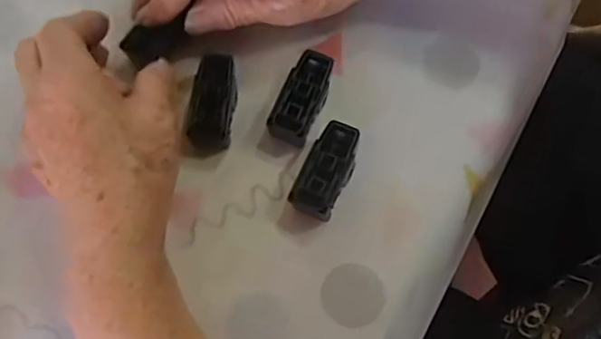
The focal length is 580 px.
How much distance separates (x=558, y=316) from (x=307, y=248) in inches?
6.09

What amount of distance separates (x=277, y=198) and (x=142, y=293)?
101 millimetres

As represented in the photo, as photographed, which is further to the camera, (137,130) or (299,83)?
(299,83)

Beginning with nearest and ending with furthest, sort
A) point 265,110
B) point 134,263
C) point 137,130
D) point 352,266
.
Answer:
1. point 134,263
2. point 137,130
3. point 352,266
4. point 265,110

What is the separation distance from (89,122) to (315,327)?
0.484 feet

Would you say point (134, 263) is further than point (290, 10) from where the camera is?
No

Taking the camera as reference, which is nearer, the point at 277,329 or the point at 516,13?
the point at 277,329

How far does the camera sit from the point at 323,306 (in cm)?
29.6

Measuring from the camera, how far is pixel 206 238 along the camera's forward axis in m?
0.309

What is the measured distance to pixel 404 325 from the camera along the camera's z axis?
11.73 inches

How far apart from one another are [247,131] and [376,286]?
113 mm

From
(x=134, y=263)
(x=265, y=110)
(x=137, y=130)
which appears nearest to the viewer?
(x=134, y=263)

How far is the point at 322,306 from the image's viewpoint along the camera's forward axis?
0.973 ft

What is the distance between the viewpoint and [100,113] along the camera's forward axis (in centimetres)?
26.5

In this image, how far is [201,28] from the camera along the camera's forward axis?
0.321 m

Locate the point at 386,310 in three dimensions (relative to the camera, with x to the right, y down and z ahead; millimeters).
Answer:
(44, 72, 296)

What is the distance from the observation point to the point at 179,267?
0.300 meters

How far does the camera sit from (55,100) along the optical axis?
10.47 inches

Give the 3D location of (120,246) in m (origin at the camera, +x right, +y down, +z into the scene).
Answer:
(-0.076, 0.033, 0.244)

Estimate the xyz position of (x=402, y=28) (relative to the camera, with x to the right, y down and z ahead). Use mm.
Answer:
(60, -83, 341)

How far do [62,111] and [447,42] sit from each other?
0.216m

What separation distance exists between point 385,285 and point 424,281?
0.82 inches

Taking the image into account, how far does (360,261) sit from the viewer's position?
304mm
